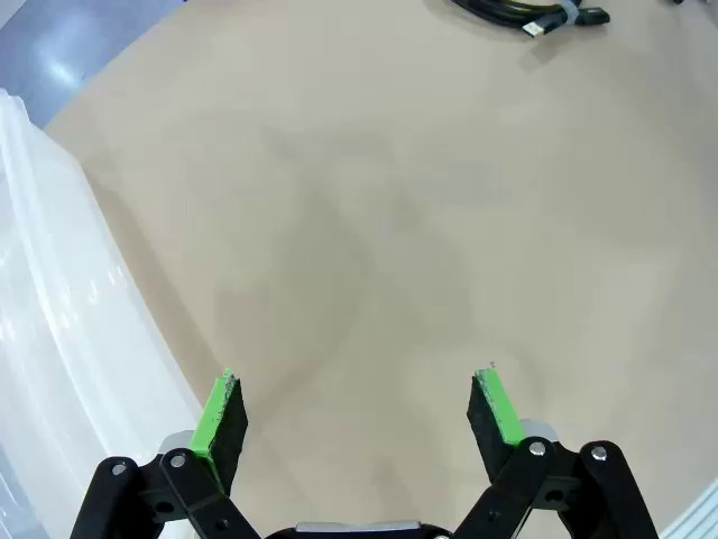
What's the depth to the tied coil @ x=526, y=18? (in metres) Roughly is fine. 0.24 m
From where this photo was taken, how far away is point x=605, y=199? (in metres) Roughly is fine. 0.23 m
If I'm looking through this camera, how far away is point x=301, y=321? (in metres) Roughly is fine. 0.25 m
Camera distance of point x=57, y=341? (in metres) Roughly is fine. 0.14 m
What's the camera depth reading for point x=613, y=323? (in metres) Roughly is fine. 0.22 m
